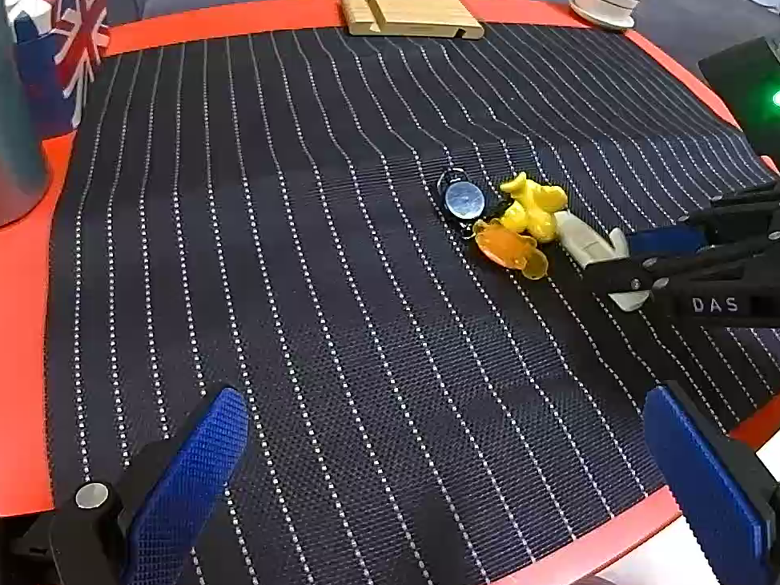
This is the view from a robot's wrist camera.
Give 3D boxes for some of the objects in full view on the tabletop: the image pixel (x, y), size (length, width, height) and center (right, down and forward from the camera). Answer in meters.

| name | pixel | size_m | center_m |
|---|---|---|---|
| black round keychain | [460, 199] | [0.034, 0.024, 0.015] | [0.037, -0.048, 0.266] |

